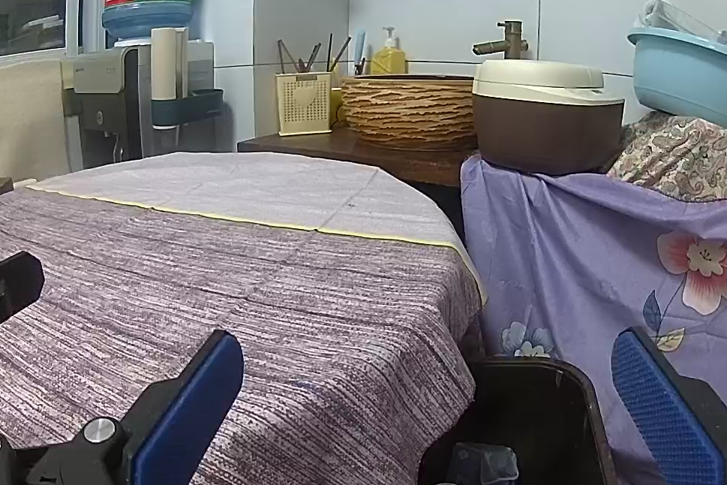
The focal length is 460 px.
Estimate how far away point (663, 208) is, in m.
0.557
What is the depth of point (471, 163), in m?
0.794
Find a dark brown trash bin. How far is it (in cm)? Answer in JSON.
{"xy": [599, 480], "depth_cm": 36.3}
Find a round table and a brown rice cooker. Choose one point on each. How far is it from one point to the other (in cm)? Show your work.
Round table: pixel (247, 285), depth ≈ 37.5 cm
Brown rice cooker: pixel (545, 125), depth ≈ 70.2 cm
Difference in the image plane ≈ 39.2 cm
Depth difference = 70.2 - 37.5 = 32.7 cm
Straight-line distance = √(difference in the image plane² + depth difference²) = √(39.2² + 32.7²) = 51.0 cm
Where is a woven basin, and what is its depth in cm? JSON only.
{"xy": [412, 110], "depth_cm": 86.6}
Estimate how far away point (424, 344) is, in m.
0.334
